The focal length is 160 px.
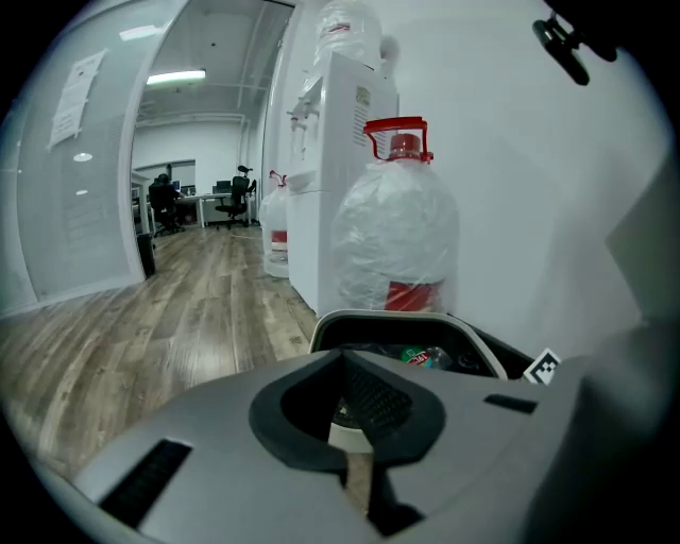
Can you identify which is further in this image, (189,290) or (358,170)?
(189,290)

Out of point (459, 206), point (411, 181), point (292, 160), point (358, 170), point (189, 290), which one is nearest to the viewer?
point (411, 181)

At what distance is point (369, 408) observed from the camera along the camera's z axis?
7.4 cm

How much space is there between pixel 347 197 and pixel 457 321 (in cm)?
30.0

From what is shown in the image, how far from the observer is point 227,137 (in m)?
2.780

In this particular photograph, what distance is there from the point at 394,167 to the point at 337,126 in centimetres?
23.8

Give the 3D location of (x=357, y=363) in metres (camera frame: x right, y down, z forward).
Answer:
(0.011, 0.056, 0.089)

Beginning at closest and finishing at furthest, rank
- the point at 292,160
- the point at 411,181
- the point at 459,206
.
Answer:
the point at 411,181 → the point at 459,206 → the point at 292,160

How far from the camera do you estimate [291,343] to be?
0.427m

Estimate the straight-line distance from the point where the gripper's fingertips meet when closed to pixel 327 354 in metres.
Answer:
0.020

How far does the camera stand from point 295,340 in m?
0.438

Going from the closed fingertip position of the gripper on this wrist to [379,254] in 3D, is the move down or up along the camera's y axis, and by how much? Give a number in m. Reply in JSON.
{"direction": "up", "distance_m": 0.081}

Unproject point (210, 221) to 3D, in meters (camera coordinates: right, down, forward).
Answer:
(-3.099, -1.211, 3.184)

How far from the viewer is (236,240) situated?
5.764 feet

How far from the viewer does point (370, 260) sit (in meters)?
0.268

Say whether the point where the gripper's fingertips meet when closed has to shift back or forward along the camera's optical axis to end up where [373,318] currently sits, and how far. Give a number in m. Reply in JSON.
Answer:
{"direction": "forward", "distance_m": 0.144}

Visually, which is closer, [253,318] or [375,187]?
[375,187]

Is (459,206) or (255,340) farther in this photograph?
(255,340)

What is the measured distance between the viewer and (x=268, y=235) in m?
0.733

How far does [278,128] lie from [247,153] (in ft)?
12.275

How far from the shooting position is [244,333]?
44.0 centimetres

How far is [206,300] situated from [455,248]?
875 millimetres

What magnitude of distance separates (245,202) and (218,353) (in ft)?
11.718

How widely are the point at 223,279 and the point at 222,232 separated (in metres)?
2.366

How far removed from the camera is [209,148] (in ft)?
8.766

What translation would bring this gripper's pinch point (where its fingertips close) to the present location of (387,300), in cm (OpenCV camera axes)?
(8.0, -0.1, 17.6)

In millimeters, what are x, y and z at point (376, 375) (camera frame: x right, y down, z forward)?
(19, 54, 74)
